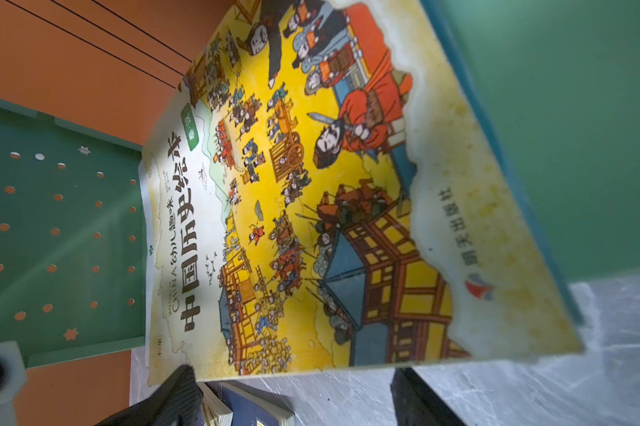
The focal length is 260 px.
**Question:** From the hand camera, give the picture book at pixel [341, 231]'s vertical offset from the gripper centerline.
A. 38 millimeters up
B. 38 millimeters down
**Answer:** A

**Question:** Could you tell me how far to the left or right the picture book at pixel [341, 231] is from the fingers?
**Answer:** 19 millimeters right

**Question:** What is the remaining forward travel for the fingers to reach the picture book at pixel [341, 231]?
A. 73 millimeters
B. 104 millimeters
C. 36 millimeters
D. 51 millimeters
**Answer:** C

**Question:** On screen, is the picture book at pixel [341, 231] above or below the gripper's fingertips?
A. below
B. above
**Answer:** B

